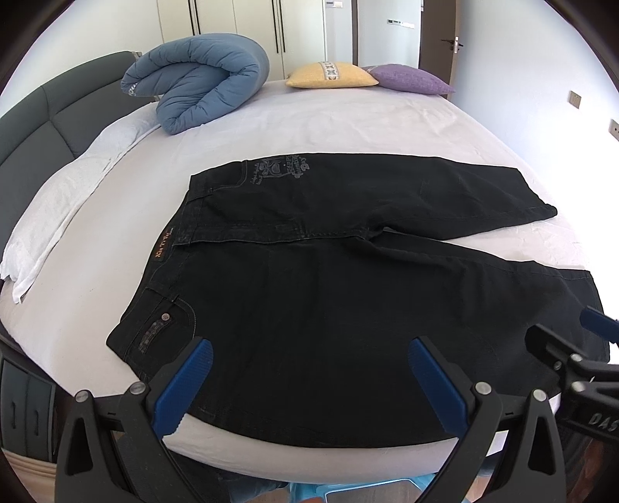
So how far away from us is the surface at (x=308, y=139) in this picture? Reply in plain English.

The distance from the camera to the surface at (x=308, y=139) comes out to 52.3 cm.

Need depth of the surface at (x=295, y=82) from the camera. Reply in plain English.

The range from the camera to the surface at (x=295, y=82) is 88.9 cm.

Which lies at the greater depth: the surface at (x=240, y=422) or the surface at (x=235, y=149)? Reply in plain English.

Comparing the surface at (x=235, y=149) and the surface at (x=240, y=422), the more distant object is the surface at (x=235, y=149).

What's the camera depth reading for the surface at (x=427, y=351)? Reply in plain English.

The distance from the camera to the surface at (x=427, y=351) comes out to 8.8 cm.

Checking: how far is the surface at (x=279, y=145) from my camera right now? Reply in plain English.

The depth at the surface at (x=279, y=145) is 50.6 cm.

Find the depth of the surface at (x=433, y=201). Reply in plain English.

The depth at the surface at (x=433, y=201) is 33.1 cm.

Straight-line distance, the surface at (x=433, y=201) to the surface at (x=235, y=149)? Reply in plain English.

The Euclidean distance from the surface at (x=433, y=201) to the surface at (x=235, y=149) measures 46.0 cm.

